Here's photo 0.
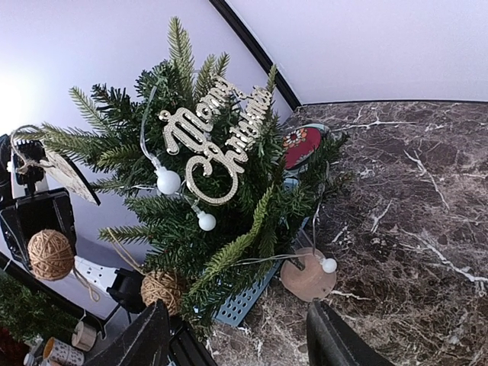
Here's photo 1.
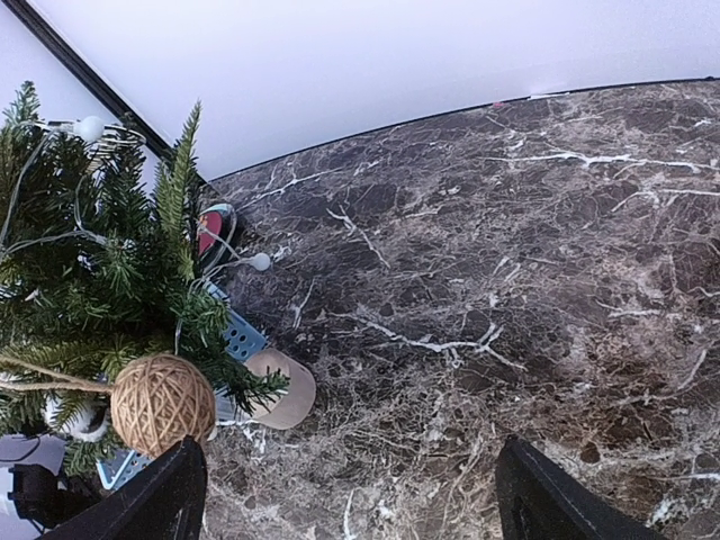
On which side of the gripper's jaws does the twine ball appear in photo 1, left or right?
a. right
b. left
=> b.
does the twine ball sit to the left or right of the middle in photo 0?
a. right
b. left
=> b.
